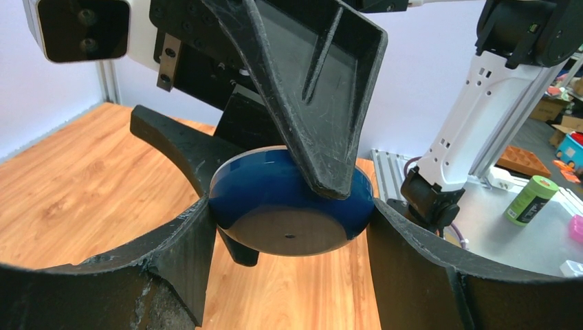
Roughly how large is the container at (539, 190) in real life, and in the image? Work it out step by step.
Real size ≈ 11.5 cm
Opposite edges: (511, 221), (548, 179)
Size in the image = √((548 - 511)² + (221 - 179)²) = 56 px
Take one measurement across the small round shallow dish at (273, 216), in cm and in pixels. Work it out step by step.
Real size ≈ 6.6 cm
Opposite edges: (212, 180), (365, 227)
Size in the image = √((365 - 212)² + (227 - 180)²) = 160 px
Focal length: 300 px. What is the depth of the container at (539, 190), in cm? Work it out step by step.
Distance = focal length × real size / size in the image = 300 × 11.5 / 56 = 61.6 cm
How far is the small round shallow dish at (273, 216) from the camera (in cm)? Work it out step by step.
Distance = focal length × real size / size in the image = 300 × 6.6 / 160 = 12.4 cm
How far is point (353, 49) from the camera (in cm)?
13.2
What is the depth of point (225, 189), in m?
0.116
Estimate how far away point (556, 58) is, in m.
0.331
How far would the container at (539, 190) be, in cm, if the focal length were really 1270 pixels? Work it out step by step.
Distance = focal length × real size / size in the image = 1270 × 11.5 / 56 = 260.8 cm
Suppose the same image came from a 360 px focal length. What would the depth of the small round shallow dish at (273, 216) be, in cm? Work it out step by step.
Distance = focal length × real size / size in the image = 360 × 6.6 / 160 = 14.8 cm
